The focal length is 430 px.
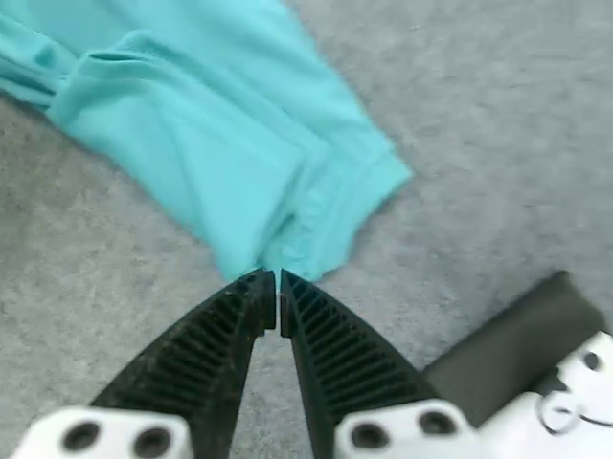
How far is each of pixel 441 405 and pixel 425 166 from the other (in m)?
0.18

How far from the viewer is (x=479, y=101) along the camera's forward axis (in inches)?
9.49

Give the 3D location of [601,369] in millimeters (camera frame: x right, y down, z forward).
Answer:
(169, 82, 244)

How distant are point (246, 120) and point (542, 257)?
0.639ft

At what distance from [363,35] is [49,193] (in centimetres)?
18.3

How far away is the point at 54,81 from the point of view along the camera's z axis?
20.6 centimetres

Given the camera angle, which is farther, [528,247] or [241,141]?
[528,247]

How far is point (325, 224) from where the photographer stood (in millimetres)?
230

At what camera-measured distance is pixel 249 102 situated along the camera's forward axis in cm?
21.9

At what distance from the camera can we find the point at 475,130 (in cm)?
24.4

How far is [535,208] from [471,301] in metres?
0.07

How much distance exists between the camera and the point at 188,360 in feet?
0.30

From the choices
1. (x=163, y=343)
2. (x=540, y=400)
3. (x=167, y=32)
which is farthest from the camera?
(x=540, y=400)

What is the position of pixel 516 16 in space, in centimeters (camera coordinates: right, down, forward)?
(11.5, -11.1, 23.3)

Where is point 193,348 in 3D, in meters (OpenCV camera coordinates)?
(-0.024, 0.027, 0.096)

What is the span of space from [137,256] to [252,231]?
0.07 meters

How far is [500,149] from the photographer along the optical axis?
24.8 centimetres

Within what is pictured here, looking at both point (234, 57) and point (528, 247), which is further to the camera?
point (528, 247)

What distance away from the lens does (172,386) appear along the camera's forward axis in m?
0.09

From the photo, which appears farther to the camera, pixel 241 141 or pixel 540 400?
pixel 540 400

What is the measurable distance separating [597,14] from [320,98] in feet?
0.53

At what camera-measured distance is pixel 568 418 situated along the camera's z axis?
242 mm

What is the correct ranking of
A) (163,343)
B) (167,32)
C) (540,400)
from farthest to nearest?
(540,400) → (167,32) → (163,343)
